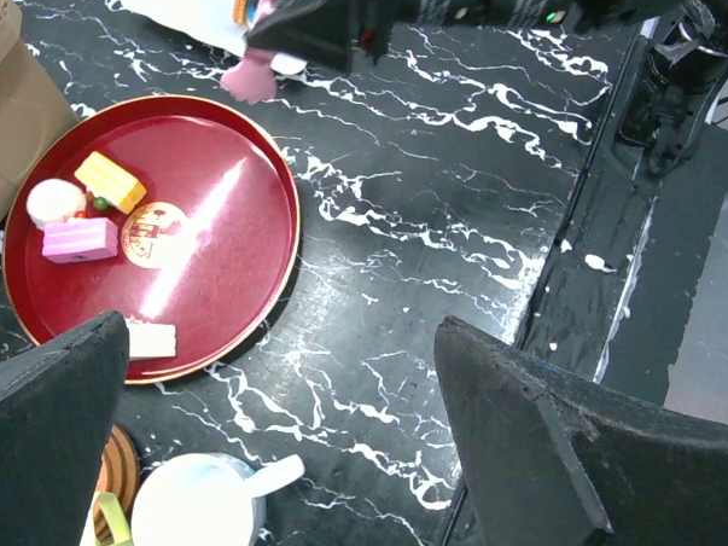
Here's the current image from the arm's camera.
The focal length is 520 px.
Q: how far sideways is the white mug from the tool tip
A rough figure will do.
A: The left/right displacement of the white mug relative to the tool tip is 6 cm left.
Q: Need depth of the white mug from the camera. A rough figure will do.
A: From the lens, the white mug is about 37 cm away.
